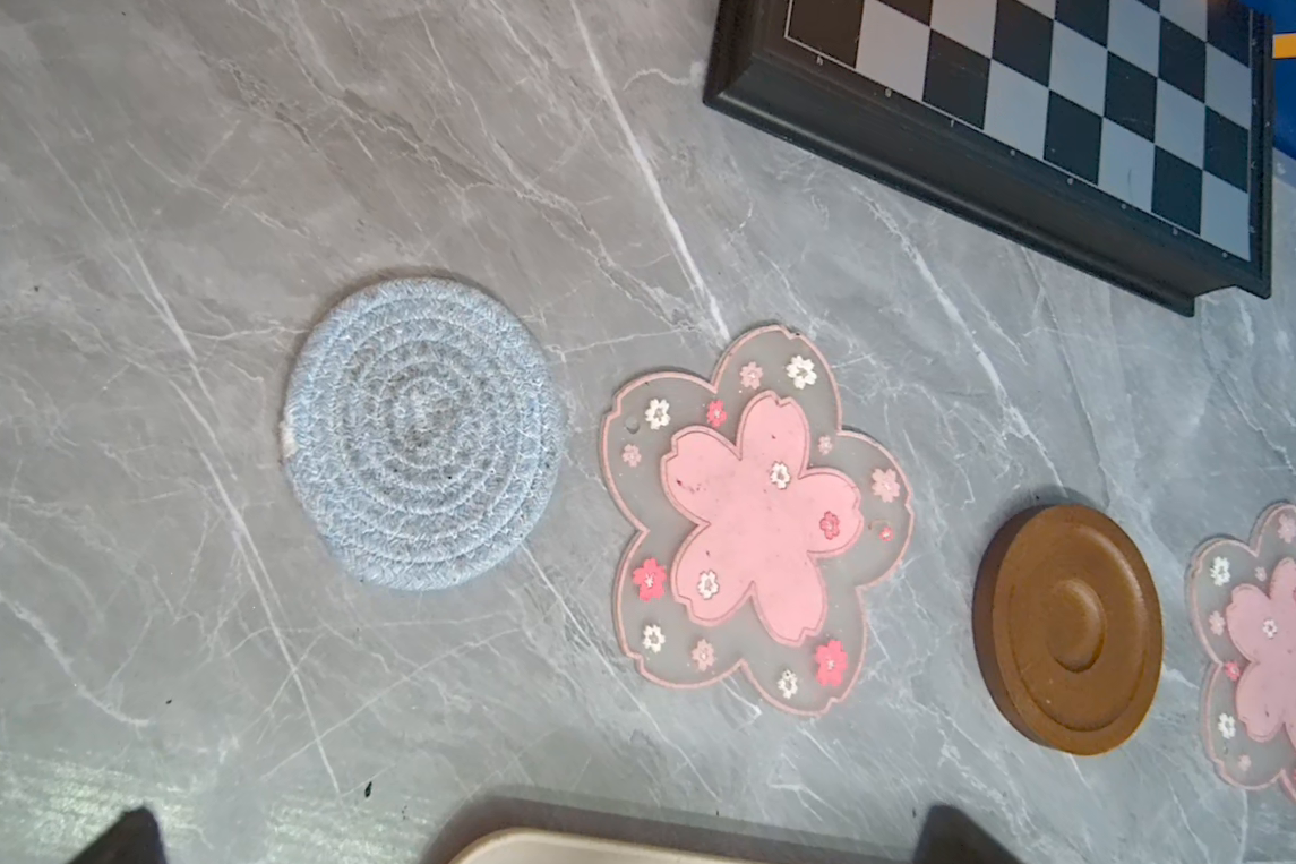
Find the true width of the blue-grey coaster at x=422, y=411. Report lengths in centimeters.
The width across the blue-grey coaster at x=422, y=411 works out to 10.2 cm.
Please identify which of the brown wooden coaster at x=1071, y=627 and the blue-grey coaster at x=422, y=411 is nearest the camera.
In this photo, of the brown wooden coaster at x=1071, y=627 and the blue-grey coaster at x=422, y=411, the one closer to the camera is the blue-grey coaster.
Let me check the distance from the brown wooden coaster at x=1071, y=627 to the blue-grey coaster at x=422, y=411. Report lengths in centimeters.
The vector from the brown wooden coaster at x=1071, y=627 to the blue-grey coaster at x=422, y=411 has a length of 32.6 cm.
